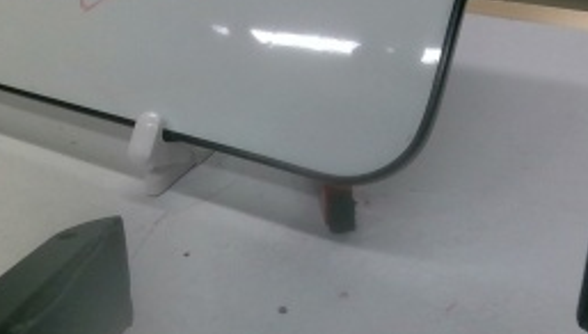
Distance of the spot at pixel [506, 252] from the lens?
18.8 cm
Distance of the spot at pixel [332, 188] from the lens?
19.7 cm
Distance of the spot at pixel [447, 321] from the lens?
16.5 cm
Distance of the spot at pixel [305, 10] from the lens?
19.3 cm
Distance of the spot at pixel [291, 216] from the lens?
20.9 cm
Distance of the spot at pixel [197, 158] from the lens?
23.6 cm
